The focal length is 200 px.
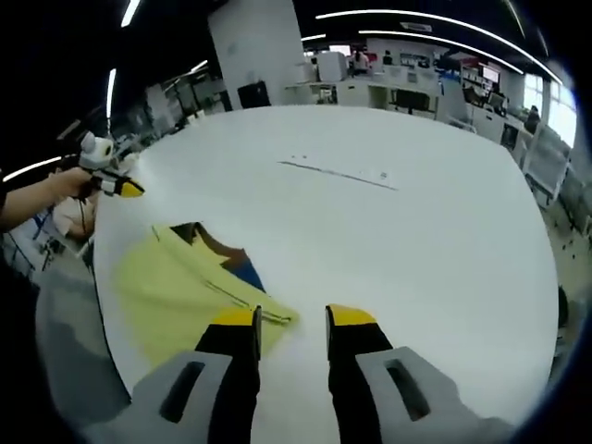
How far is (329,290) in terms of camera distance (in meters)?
0.225

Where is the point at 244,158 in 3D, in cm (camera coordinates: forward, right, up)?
(54.5, -14.4, 18.6)

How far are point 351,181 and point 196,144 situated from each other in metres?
0.788

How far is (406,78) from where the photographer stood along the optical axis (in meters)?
1.379

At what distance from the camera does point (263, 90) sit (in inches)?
91.02

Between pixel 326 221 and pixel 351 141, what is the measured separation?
1.075ft

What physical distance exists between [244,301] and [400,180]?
1.159 feet

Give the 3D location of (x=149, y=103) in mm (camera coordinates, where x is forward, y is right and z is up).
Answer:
(3550, -3972, 3272)

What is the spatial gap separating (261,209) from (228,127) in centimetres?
76.7

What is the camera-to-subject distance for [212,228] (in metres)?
0.347

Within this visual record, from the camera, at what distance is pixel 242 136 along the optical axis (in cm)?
71.6

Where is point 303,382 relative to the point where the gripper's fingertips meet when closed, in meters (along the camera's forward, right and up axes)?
(0.024, -0.001, -0.110)

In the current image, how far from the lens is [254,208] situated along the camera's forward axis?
363 millimetres

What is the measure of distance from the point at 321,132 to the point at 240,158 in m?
0.272

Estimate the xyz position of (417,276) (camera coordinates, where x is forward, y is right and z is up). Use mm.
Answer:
(209, 160, -70)

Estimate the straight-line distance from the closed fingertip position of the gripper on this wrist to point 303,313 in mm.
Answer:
97

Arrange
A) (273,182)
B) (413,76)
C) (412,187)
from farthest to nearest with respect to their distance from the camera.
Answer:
(413,76) → (273,182) → (412,187)

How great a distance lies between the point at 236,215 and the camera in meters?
0.362

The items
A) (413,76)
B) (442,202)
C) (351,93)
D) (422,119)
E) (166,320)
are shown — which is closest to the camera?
(166,320)

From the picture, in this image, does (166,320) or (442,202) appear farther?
(442,202)

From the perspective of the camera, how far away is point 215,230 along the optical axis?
34.0cm

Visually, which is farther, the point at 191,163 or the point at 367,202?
the point at 191,163

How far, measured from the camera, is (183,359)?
2.02 inches

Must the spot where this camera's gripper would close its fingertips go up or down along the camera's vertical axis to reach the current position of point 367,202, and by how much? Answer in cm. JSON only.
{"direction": "up", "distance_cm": 8.9}

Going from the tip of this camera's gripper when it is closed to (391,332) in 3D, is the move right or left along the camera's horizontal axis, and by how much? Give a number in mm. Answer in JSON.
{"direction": "right", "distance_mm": 96}

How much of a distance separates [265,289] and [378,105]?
2575 mm
